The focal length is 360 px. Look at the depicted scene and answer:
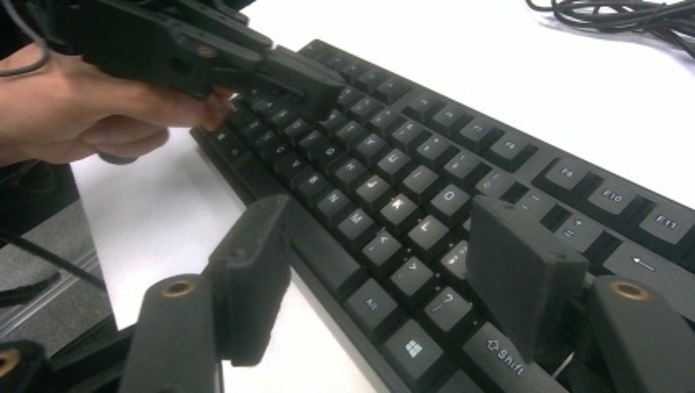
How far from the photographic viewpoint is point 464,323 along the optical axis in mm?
131

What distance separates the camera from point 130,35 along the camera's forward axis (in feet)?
0.490

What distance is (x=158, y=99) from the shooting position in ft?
0.574

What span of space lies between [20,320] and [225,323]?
1.449 meters

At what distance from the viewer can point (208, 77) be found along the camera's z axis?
15.6cm

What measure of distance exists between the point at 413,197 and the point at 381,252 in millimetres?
34

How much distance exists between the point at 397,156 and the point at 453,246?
0.058m

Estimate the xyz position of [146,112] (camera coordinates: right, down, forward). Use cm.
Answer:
(-10.1, -4.2, 17.8)

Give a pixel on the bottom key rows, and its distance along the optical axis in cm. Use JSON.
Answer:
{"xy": [356, 225], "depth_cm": 16.9}

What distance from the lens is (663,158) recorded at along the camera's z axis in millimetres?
169

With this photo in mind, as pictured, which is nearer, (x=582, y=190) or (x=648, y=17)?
(x=582, y=190)

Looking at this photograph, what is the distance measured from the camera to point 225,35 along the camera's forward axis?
183 millimetres

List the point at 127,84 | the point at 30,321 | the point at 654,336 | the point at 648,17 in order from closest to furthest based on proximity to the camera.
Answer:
the point at 654,336
the point at 127,84
the point at 648,17
the point at 30,321

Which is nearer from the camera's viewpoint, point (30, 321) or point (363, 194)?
point (363, 194)

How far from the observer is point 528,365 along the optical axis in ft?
0.384

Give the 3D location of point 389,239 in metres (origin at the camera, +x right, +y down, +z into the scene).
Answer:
(0.019, 0.019, 0.159)

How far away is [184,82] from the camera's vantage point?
15.9cm

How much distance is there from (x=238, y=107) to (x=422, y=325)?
0.664ft
